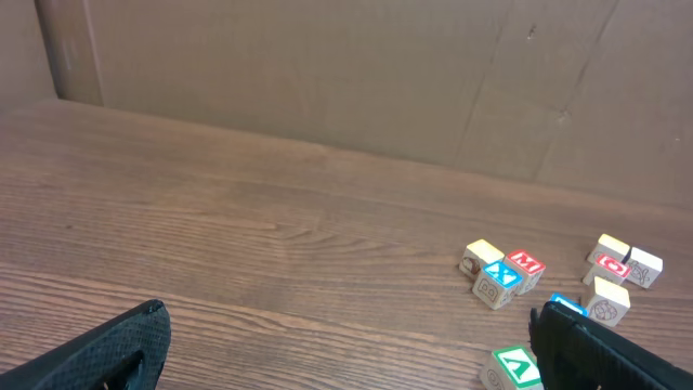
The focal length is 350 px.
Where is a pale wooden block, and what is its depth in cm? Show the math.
Location: (482, 254)
Edges: (460, 270), (492, 246)
Apparent span = sqrt((492 - 460)^2 + (270 - 246)^2) = 40 px
True span ≈ 4.2 cm
Distance = focal length * true span / apparent span = 350 * 4.2 / 40 = 36.8 cm
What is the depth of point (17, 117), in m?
0.530
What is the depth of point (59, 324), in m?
0.256
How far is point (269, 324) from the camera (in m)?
0.285
